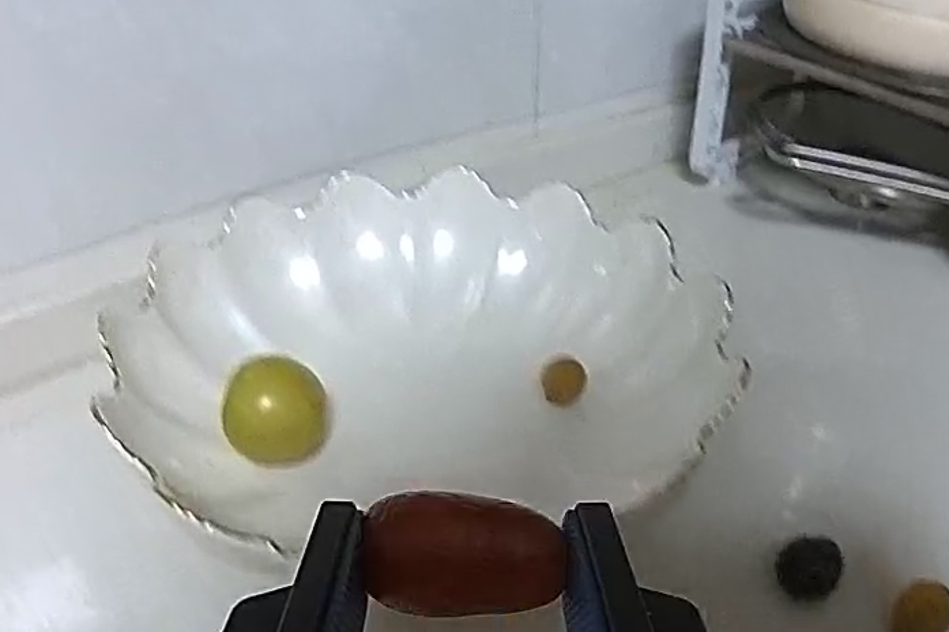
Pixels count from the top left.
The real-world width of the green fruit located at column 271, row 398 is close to 4.6 cm.
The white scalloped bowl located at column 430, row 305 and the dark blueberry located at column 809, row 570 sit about 24.9 cm from each other.
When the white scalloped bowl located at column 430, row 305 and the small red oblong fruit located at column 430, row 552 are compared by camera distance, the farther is the white scalloped bowl.
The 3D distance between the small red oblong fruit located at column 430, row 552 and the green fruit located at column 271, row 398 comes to 25.1 cm.
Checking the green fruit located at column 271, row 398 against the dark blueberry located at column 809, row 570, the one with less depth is the dark blueberry.
